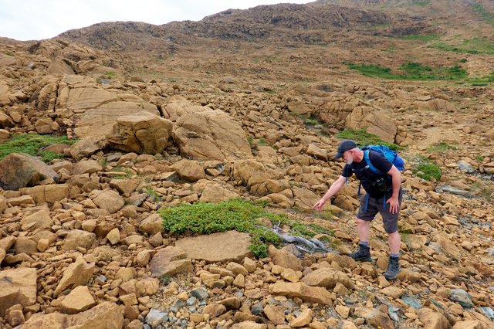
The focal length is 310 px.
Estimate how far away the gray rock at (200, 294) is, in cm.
342.2
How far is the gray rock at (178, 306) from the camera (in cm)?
326.8
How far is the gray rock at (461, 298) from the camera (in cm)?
413.3
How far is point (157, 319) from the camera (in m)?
3.10
